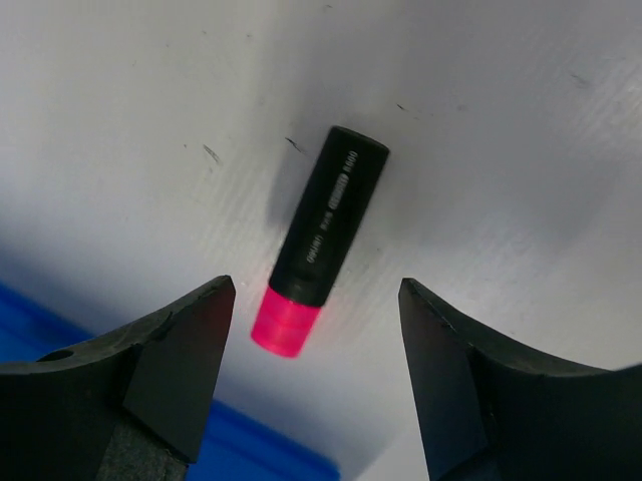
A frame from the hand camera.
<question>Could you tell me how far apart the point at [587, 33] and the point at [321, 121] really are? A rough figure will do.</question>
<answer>93mm.</answer>
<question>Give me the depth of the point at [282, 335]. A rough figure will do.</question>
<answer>177mm.</answer>
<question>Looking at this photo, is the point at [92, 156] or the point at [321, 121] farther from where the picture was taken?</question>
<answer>The point at [92, 156].</answer>
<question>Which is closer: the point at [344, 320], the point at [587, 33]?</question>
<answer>The point at [587, 33].</answer>
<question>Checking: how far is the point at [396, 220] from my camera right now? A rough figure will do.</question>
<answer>163mm.</answer>
